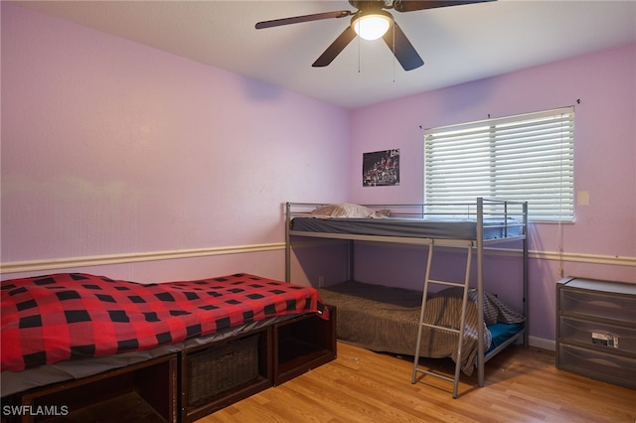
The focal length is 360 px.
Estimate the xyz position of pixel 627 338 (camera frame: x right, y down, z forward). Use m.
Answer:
(2.13, 0.87, 2.45)

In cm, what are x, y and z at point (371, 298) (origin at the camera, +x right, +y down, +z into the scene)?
(52, 86, 352)

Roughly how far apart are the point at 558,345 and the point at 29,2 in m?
4.32

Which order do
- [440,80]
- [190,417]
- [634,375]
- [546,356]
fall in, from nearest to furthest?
[190,417], [634,375], [546,356], [440,80]

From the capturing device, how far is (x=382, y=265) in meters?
4.18

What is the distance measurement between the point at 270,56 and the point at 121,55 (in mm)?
1118

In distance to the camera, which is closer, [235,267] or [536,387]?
[536,387]

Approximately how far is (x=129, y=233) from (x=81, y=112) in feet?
2.99

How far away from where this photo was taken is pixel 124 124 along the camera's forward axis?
2.68 metres

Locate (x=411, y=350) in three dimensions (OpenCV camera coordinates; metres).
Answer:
(0.74, 1.09, 2.81)

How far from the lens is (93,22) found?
2.44m

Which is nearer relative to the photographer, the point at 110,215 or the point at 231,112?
the point at 110,215

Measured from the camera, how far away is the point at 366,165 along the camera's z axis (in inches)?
173

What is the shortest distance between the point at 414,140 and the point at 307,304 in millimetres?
2262

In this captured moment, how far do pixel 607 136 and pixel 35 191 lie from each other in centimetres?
418

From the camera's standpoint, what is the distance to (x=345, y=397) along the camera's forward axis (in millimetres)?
2305

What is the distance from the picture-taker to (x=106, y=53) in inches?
102

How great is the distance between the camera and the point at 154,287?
2500mm

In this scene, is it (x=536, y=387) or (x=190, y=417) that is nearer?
(x=190, y=417)

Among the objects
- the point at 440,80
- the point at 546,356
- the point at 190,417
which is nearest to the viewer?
the point at 190,417

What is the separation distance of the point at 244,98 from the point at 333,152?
1.34 meters

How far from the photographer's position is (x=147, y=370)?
2.17 metres

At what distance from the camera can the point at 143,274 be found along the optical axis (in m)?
2.77
